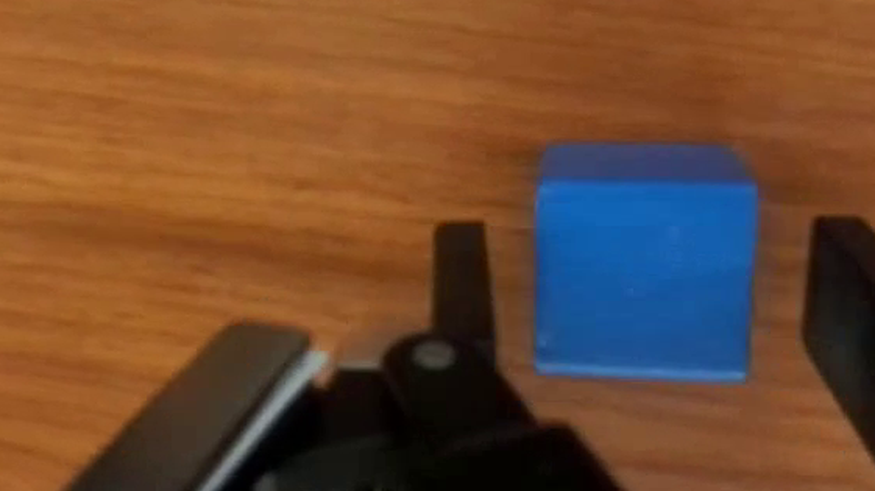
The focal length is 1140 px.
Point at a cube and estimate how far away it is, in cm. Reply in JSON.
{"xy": [648, 281], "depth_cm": 16.6}
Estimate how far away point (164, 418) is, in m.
0.111
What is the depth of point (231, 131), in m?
0.202
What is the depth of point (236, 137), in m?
0.202
